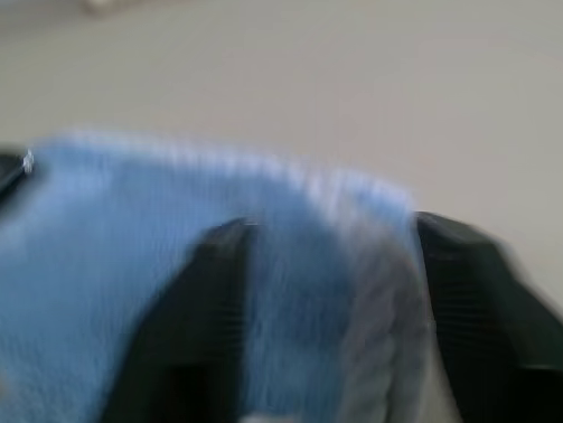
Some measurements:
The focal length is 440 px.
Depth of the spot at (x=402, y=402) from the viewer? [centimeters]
8.3

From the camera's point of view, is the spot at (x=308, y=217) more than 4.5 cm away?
Yes.

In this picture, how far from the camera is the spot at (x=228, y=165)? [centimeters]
13.5

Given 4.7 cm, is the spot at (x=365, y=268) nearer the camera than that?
No.

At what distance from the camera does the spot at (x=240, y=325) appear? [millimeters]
76

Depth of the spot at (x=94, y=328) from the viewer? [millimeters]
100

